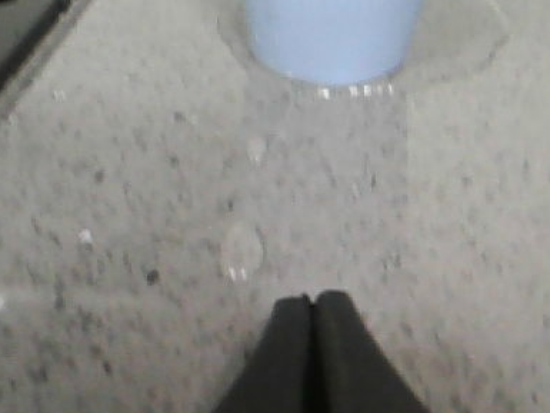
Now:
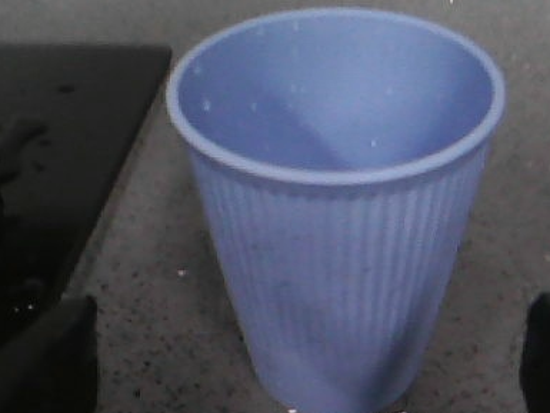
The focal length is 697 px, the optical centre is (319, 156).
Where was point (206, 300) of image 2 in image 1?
[208, 12]
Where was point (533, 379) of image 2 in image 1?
on the gripper
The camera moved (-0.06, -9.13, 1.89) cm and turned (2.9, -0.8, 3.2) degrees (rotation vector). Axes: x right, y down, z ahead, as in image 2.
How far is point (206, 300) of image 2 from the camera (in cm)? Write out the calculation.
Same point in image 1: (208, 12)
Lens distortion: small
Without the rotation = (208, 12) rotated by (-2.9, 0.8, -3.2) degrees = (212, 55)
Shift in y = 55 - 300 = -245 px
Pixels from centre = 55 - 156 = -101 px
Depth = (focal length · move down - pixels from centre · move ahead) / shift = (697 · (-9.13) - (-101) · 1.89) / (-245) = (-6363.61 - (-190.89)) / (-245) = -6172.72 / (-245) = 25.2 cm
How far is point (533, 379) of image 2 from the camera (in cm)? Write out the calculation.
Same point in image 1: it moves with the camera, so can't triangulate
Estimated depth ≈ 10.9 cm
